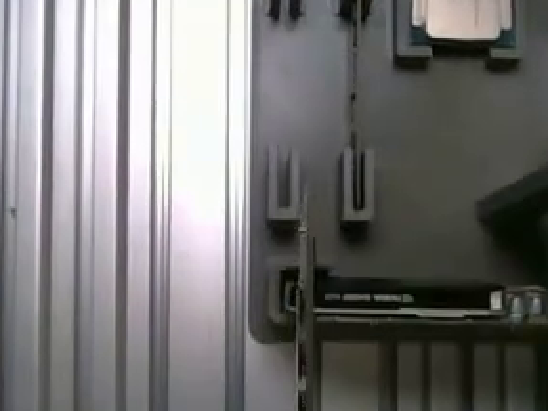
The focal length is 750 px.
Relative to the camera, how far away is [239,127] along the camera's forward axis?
0.401 metres

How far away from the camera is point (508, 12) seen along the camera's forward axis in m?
0.395

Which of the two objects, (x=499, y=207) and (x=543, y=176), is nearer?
(x=543, y=176)

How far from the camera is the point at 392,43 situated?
15.85 inches

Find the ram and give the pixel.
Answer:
[306, 377]

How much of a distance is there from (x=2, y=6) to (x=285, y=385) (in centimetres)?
24.9

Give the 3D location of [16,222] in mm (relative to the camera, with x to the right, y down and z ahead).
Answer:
(-135, 9, 391)

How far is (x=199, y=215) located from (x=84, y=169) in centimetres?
6.5

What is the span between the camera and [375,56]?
1.317 ft

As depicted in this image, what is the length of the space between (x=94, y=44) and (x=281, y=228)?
0.139 metres

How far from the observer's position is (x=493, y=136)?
398mm

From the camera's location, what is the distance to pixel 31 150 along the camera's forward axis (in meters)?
0.395

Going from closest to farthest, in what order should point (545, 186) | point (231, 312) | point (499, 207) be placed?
1. point (545, 186)
2. point (499, 207)
3. point (231, 312)

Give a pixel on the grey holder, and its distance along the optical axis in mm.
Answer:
[440,148], 396 mm

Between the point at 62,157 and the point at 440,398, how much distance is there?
0.768 feet

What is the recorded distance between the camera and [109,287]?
1.267ft

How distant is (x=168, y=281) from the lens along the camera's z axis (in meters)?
0.388

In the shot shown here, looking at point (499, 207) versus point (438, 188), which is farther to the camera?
point (438, 188)

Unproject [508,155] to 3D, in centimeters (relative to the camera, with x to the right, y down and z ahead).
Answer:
(12.1, -2.5, 39.7)
